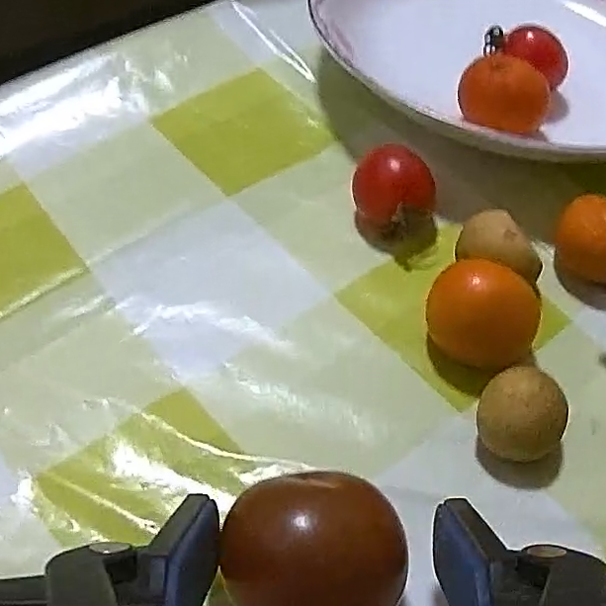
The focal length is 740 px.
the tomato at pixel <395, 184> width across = 2.8 cm
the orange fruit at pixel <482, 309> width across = 3.4 cm
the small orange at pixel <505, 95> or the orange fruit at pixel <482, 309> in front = the orange fruit
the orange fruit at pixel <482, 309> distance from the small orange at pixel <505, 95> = 9.7 cm
